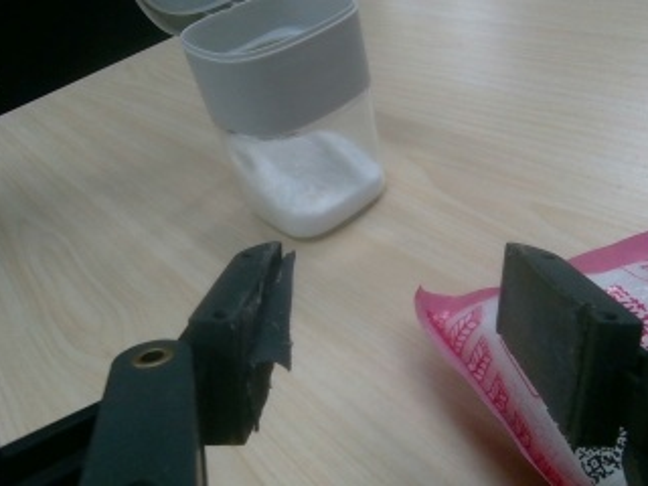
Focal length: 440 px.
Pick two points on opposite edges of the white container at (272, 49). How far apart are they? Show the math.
Physical size ≈ 7.3 cm
Edge pixels: (222, 128), (369, 103)
Apparent size = √((369 - 222)² + (128 - 103)²) = 149 px
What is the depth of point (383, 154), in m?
0.294
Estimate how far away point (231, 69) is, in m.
0.180
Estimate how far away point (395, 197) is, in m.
0.261
